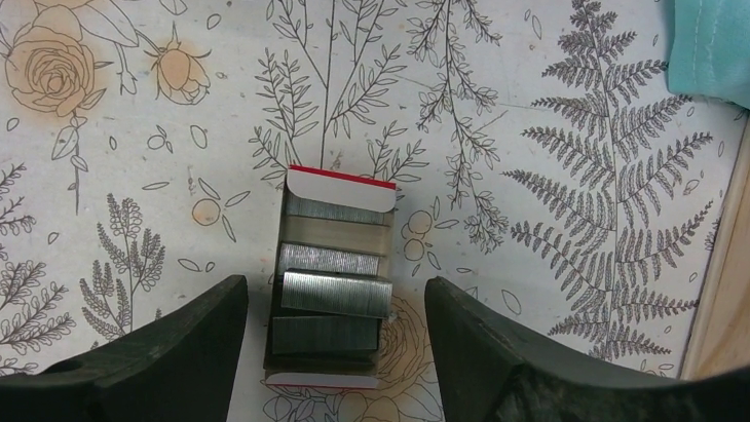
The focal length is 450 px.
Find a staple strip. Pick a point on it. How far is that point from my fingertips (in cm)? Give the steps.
Where the fingertips would meet: pixel (334, 287), depth ~ 14.9 cm
Staple strip: pixel (315, 292), depth ~ 14.8 cm
Forward = object depth - fingertip depth = 14.8 - 14.9 = -0.1 cm
Right of the fingertips ~ -0.6 cm
Down from the fingertips ~ 0.1 cm
Distance = sqrt(forward**2 + right**2 + down**2) = sqrt((-0.1)**2 + (-0.6)**2 + 0.1**2) = 0.6 cm
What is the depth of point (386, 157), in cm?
16.3
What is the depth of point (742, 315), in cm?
17.4
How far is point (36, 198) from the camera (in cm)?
14.0
